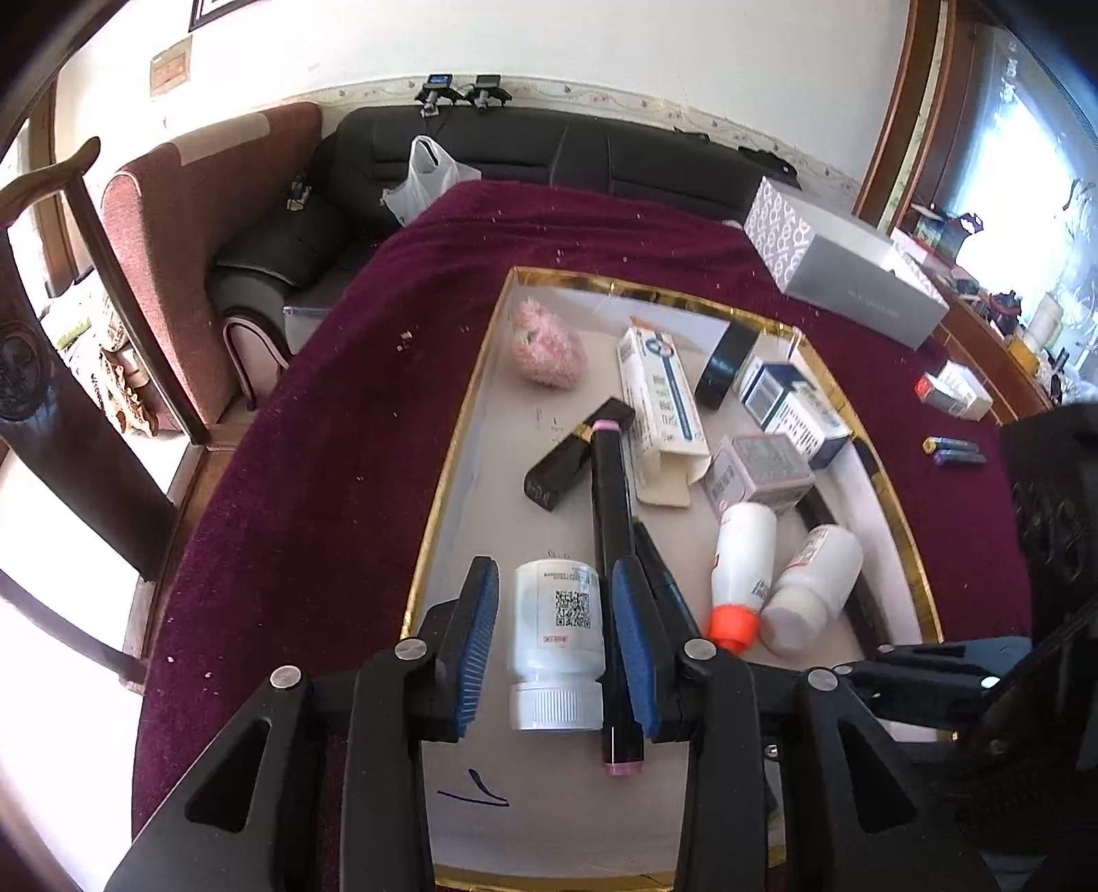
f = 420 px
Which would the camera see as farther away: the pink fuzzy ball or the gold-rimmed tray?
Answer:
It's the pink fuzzy ball.
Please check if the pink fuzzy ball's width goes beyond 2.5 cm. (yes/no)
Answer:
yes
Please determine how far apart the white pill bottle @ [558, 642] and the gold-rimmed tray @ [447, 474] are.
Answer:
Close to 6.8 cm.
